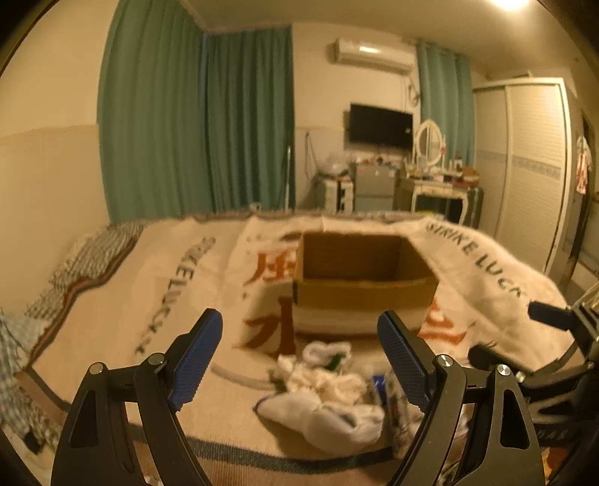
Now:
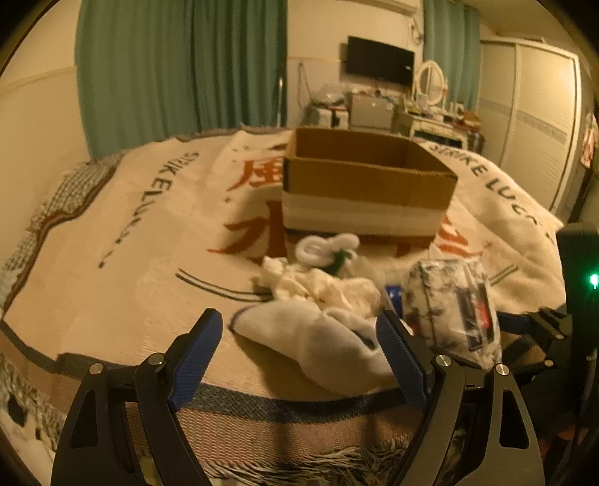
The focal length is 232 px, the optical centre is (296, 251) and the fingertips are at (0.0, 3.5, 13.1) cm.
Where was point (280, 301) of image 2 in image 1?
[290, 393]
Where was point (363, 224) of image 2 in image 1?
[358, 327]
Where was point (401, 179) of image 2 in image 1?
[387, 292]
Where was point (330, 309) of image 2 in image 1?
[324, 403]
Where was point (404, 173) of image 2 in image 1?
[389, 288]
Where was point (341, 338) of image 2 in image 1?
[332, 422]
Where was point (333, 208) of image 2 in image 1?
[332, 317]
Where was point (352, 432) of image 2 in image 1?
[343, 480]
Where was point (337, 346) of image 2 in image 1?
[329, 426]
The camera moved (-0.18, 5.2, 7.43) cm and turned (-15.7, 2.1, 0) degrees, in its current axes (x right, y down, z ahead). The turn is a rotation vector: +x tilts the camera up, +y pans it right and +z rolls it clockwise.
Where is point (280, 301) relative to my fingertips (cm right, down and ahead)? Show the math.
Same point in image 1: (290, 393)
Lens distortion: too large to triangulate
Depth ≈ 17.7 cm
Right of the camera = (x - centre x) · depth / focal length = (280 - 296) · 17.7 / 232 = -1.2 cm
Down from the camera = (y - centre y) · depth / focal length = (301 - 251) · 17.7 / 232 = 3.8 cm
Offset = (right, down, depth) - fingertips = (-1.2, 3.8, 17.7) - (0.0, 3.5, 13.1) = (-1.2, 0.3, 4.6) cm
Would the fingertips close on that exact spot? no
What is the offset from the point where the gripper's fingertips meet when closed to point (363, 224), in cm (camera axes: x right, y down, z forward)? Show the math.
Same point in image 1: (358, 327)
Lens distortion: too large to triangulate
Depth ≈ 26.7 cm
Right of the camera ≈ 8.0 cm
Down from the camera ≈ -3.2 cm
Offset = (right, down, depth) - fingertips = (8.0, -3.2, 26.7) - (0.0, 3.5, 13.1) = (8.0, -6.7, 13.6) cm
Would the fingertips close on that exact spot? no
